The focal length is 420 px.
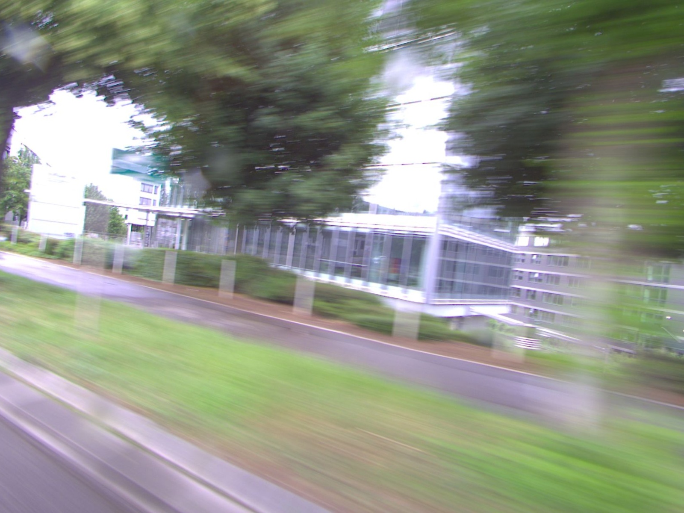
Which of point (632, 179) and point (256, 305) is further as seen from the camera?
point (256, 305)

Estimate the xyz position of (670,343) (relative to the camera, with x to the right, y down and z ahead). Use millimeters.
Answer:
(1877, 479, 2380)

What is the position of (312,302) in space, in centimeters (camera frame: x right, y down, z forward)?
(-70, 105, 997)

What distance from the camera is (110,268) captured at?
47.5 ft

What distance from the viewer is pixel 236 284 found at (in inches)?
497

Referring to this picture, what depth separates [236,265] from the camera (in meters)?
11.7

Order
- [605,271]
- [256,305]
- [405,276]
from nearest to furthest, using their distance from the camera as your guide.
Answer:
1. [605,271]
2. [256,305]
3. [405,276]

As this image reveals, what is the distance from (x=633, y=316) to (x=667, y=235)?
0.53 m

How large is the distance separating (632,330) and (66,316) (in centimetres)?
686

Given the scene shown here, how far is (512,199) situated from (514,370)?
11.5ft

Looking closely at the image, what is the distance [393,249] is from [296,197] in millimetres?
17640

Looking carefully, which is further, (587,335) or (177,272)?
(177,272)

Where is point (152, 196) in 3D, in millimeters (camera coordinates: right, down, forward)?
(-2446, -745, 5489)

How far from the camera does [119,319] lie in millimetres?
6500

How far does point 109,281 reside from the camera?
485 inches

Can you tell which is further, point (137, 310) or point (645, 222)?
point (137, 310)

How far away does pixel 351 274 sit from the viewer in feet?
88.9

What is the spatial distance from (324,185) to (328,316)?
3430 mm

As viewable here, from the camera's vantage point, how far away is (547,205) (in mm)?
8622

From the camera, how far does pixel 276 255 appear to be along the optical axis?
3171 cm

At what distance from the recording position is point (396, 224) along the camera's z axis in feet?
81.9

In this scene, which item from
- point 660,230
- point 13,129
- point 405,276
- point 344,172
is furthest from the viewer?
point 405,276

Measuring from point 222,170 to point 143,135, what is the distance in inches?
167
